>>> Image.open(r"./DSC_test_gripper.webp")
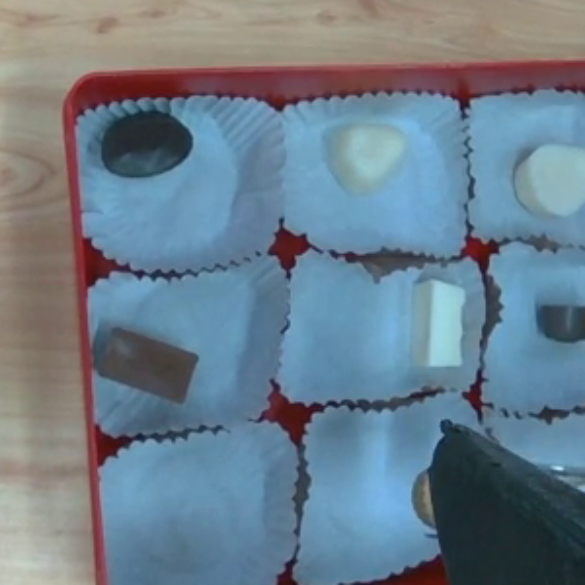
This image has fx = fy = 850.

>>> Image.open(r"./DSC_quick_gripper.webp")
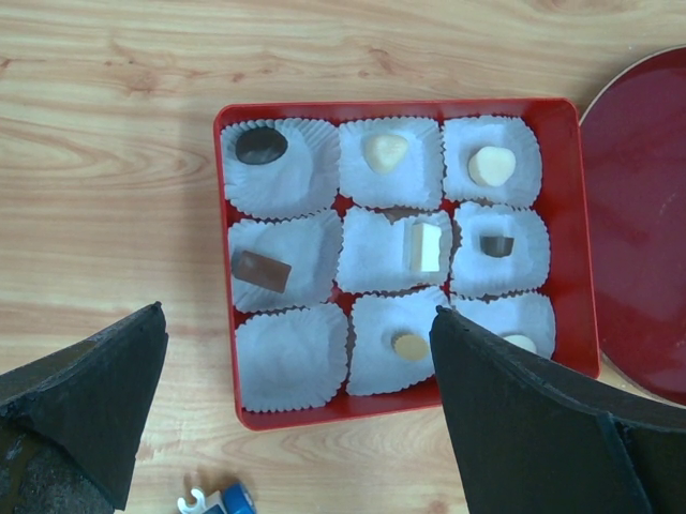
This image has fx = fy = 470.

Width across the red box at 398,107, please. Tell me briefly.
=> Just about 25.4 cm.
